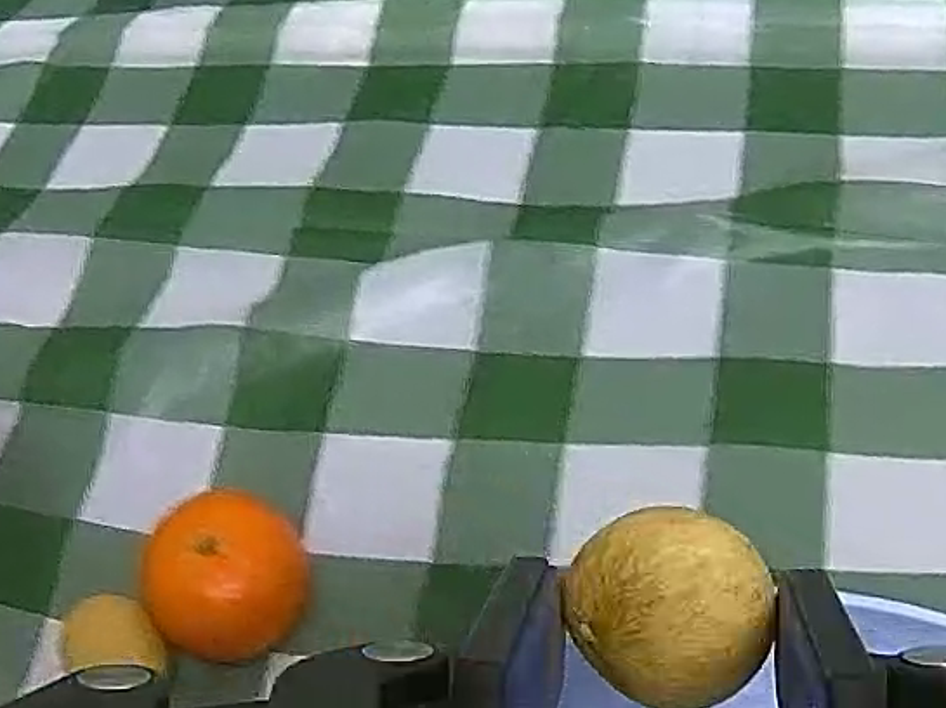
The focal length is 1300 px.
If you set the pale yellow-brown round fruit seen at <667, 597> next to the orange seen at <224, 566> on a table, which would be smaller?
The pale yellow-brown round fruit.
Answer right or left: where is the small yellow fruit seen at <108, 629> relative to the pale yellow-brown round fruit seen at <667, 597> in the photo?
Left.
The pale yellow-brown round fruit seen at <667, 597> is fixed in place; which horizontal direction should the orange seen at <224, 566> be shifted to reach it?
Right.
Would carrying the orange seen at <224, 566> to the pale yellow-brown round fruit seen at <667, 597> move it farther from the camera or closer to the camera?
Closer.
